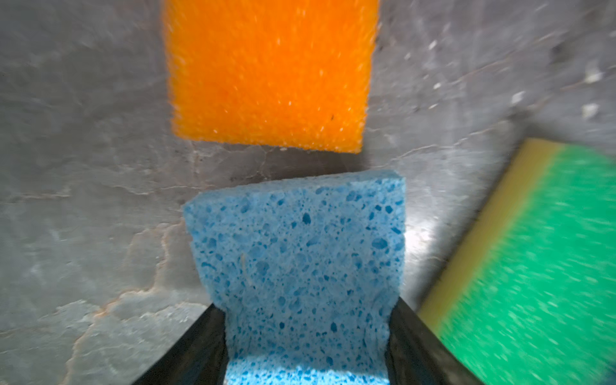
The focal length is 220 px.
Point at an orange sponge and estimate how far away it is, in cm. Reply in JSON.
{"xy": [270, 62], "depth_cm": 7.1}
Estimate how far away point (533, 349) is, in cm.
9.0
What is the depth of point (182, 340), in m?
0.067
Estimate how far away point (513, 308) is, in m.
0.086
